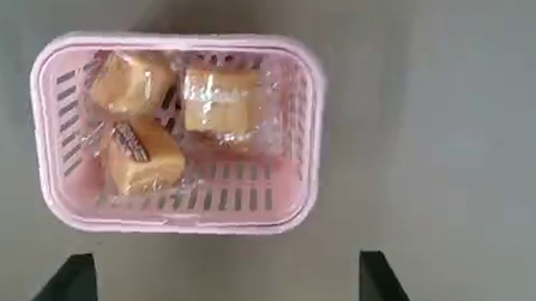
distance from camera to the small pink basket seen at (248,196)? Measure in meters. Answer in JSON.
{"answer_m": 0.531}
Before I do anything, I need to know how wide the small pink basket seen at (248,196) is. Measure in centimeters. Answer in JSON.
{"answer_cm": 27.5}
